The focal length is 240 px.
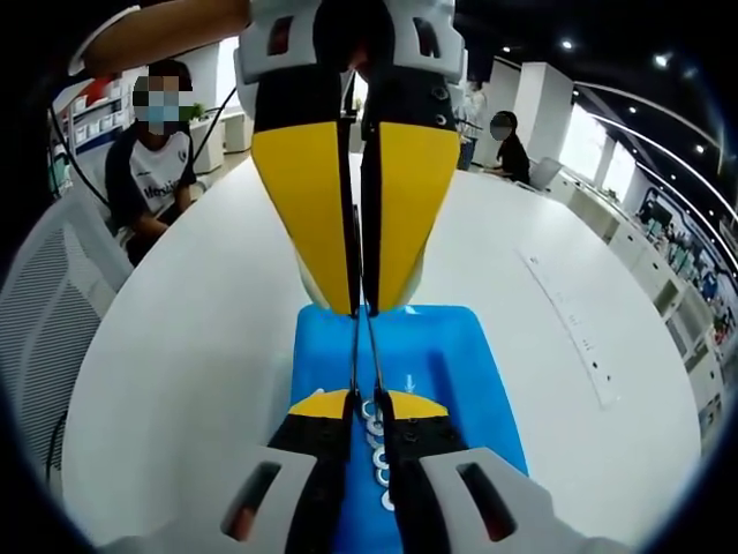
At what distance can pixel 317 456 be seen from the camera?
59 mm

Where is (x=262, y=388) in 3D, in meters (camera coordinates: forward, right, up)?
(0.154, -0.080, -0.078)

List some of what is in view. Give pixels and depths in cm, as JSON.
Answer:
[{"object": "white power strip", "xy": [572, 323], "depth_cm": 24.3}, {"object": "blue container", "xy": [461, 359], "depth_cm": 16.5}]

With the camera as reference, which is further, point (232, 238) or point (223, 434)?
point (232, 238)

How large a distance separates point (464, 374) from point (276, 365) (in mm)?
141

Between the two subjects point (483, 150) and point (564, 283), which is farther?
point (483, 150)

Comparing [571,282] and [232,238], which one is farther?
[571,282]

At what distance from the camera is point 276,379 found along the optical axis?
0.162 m

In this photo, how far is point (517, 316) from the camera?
243mm

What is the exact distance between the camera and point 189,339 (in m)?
0.168

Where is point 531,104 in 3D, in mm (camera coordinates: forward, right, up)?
(2483, 2546, 2836)

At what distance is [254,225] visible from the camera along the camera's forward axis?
1.015 ft

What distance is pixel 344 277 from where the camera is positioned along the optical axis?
58 millimetres

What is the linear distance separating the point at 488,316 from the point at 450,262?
0.091 m

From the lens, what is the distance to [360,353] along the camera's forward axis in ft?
0.598

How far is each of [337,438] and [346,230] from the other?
66mm

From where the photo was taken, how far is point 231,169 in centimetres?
262.2

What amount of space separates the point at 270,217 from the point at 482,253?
0.315 metres
